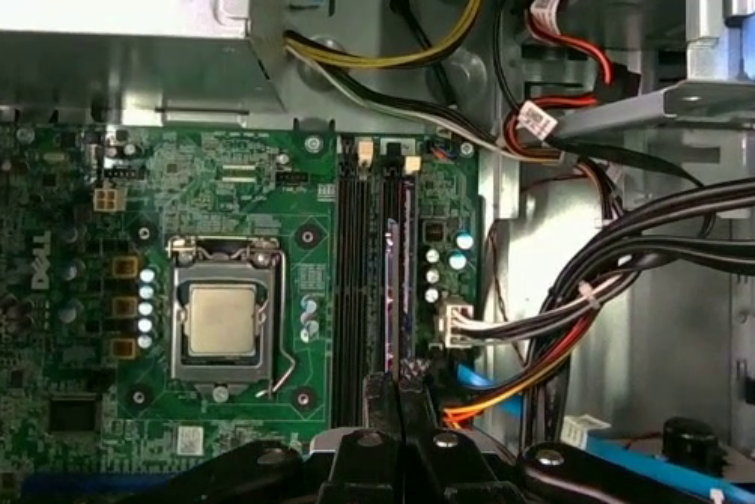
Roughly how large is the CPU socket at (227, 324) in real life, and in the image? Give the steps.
Physical size ~ 6.7 cm
Edge pixels: (227, 238), (227, 385)
Apparent size = 385 - 238 = 147 px
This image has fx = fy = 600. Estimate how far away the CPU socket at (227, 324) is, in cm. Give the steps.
Distance from the camera = focal length * physical size / apparent size = 600 * 6.7 / 147 = 27.3 cm
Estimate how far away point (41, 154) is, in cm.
27.3
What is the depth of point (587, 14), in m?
0.24
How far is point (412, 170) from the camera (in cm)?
26.2
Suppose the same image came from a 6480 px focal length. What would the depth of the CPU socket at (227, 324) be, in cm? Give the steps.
Distance from the camera = focal length * physical size / apparent size = 6480 * 6.7 / 147 = 295.3 cm
